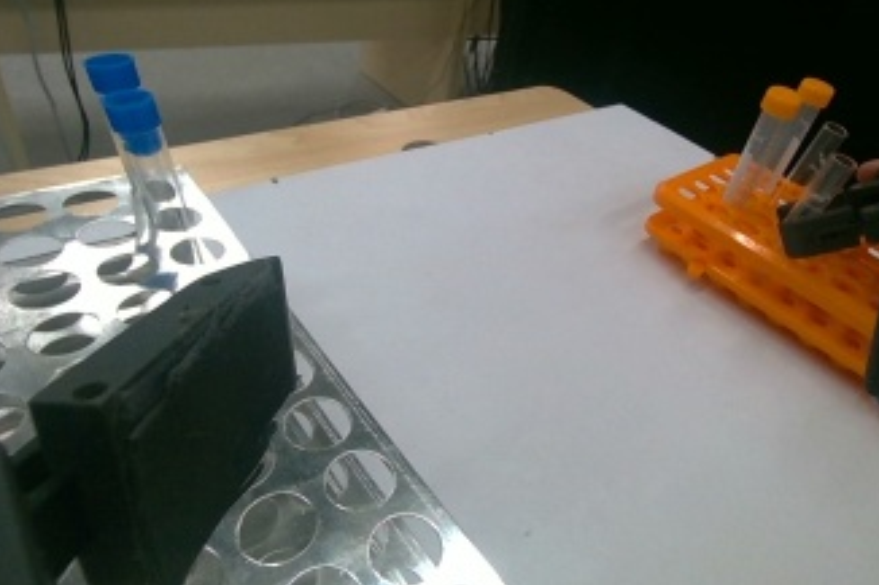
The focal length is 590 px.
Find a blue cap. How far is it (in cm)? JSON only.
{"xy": [130, 103], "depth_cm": 20.0}
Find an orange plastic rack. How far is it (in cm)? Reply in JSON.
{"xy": [818, 295], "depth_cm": 34.2}
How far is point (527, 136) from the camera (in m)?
0.533
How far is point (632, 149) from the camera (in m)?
0.558
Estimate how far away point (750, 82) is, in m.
1.143
